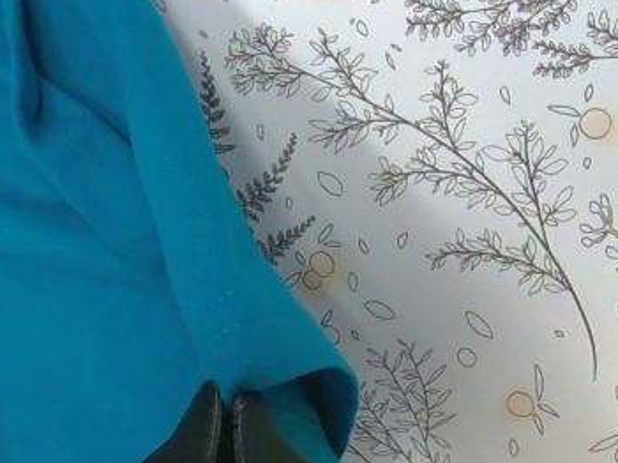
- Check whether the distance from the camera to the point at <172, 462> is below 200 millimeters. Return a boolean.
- True
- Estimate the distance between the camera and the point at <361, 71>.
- 235 millimeters
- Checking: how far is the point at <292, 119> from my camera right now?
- 238 millimeters
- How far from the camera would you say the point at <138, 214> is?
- 234 millimeters
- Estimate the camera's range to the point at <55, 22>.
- 242 millimeters
